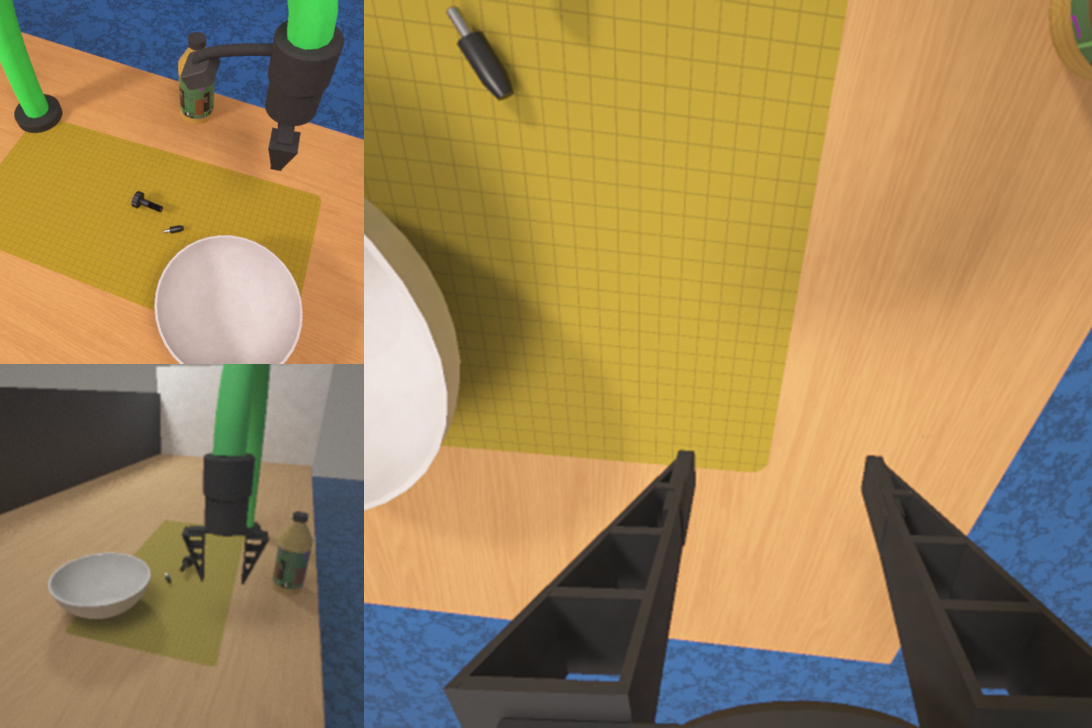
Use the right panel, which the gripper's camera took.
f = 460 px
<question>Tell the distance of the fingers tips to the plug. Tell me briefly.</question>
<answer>About 20.2 centimeters straight-line.</answer>
